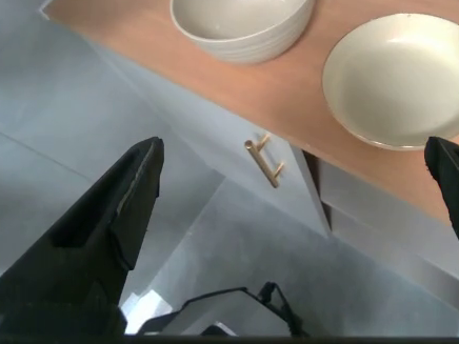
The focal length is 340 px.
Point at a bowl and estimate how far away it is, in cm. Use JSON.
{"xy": [241, 5], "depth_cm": 41.1}
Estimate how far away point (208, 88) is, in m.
0.375
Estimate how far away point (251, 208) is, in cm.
109.4
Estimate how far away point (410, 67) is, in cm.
33.4
